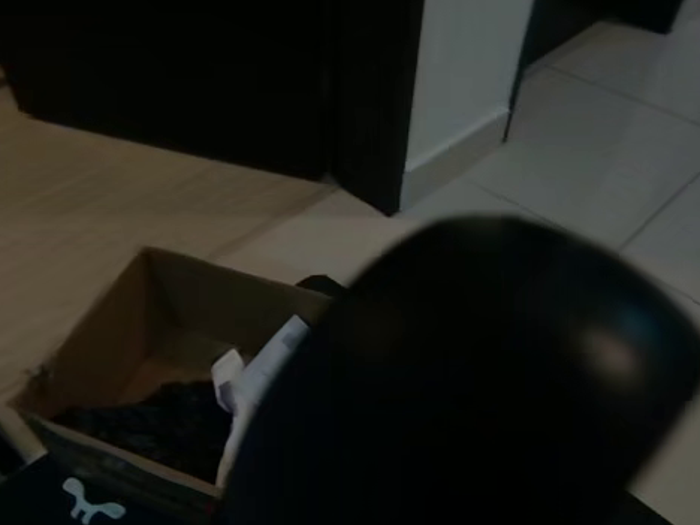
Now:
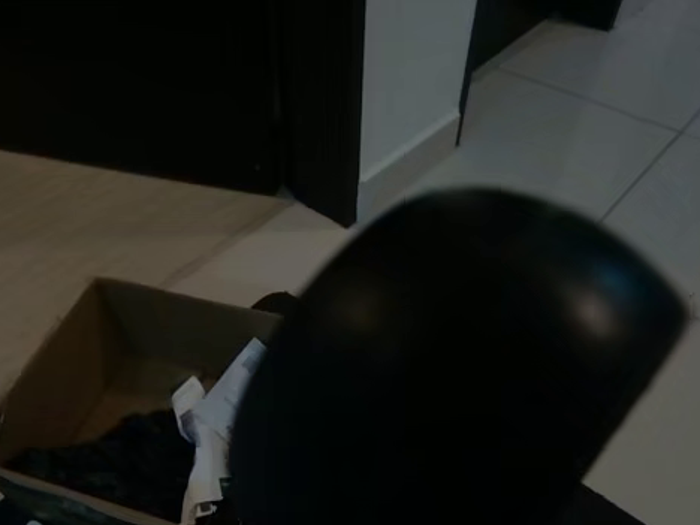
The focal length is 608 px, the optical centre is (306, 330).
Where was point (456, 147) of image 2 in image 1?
[504, 142]
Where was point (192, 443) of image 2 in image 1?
[229, 412]
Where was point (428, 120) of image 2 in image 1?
[477, 114]
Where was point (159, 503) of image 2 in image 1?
[194, 467]
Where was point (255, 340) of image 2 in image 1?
[296, 317]
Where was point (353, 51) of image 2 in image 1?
[409, 39]
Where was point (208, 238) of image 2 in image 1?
[252, 219]
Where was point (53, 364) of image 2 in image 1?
[100, 327]
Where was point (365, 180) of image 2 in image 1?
[411, 169]
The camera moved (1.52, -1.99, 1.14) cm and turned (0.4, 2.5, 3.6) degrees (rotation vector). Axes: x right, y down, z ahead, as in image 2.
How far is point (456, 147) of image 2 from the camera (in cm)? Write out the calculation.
Same point in image 1: (504, 142)
Lens distortion: small
With the camera's turn undone = (504, 142) rotated by (-0.4, -2.5, -3.6) degrees = (463, 138)
Parallax in y = 138 - 147 = -9 px, too small to triangulate
Depth by eye: about 118.5 cm
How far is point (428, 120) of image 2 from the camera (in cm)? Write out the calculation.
Same point in image 1: (477, 114)
Lens distortion: small
With the camera's turn undone = (477, 114) rotated by (-0.4, -2.5, -3.6) degrees = (435, 112)
Parallax in y = 112 - 120 = -8 px, too small to triangulate
Depth by eye: about 106.6 cm
